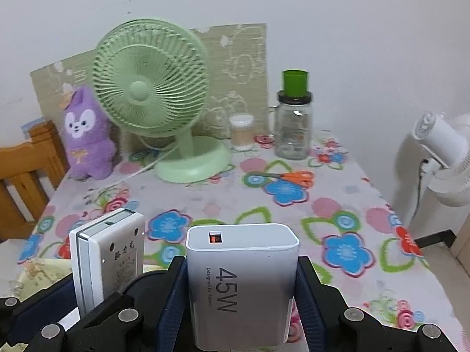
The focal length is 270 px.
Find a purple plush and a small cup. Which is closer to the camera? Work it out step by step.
Purple plush: pixel (86, 134), depth ≈ 51.9 cm
Small cup: pixel (242, 132), depth ≈ 59.5 cm
Comparison: 51.9 < 59.5
Answer: purple plush
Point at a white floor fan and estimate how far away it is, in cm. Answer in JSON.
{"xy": [457, 158], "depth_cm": 55.5}
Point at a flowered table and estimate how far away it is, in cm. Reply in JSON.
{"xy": [352, 228], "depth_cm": 40.5}
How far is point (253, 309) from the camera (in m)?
0.11
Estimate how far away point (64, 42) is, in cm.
45.9
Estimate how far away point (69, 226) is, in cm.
45.2
